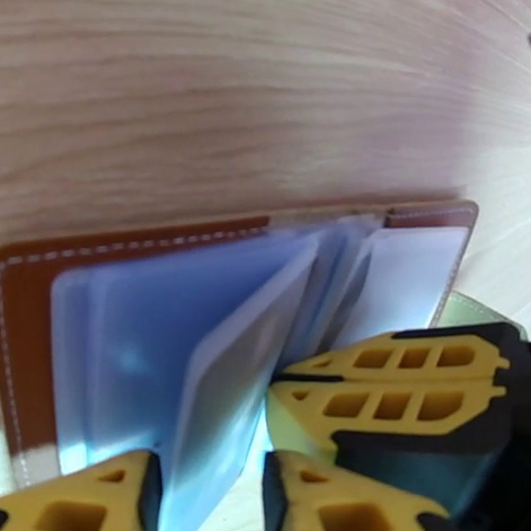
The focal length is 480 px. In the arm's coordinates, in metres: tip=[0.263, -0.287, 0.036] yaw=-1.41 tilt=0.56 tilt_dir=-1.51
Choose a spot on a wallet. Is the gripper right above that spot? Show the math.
Wallet: pixel (148, 338)
Going straight down, the gripper lands at: (187, 432)
Gap right in the picture: about -0.002 m
Gap up in the picture: about 0.021 m
Picture right, in the arm's axes = (cos(yaw), sin(yaw)) = (cos(-1.41), sin(-1.41)) = (0.160, -0.987)
Picture up, in the arm's axes = (-sin(yaw), cos(yaw)) = (0.987, 0.160)
Move = gap right * picture right + gap up * picture up = -0.002 * (0.160, -0.987) + 0.021 * (0.987, 0.160) = (0.020, 0.005) m
Goal = tip + move = (0.263, -0.287) + (0.020, 0.005) = (0.283, -0.282) m
Length of the move = sqrt(0.020^2 + 0.005^2) = 0.021 m
Lined up (within 0.02 m)? 0.021 >= 0.02, so no
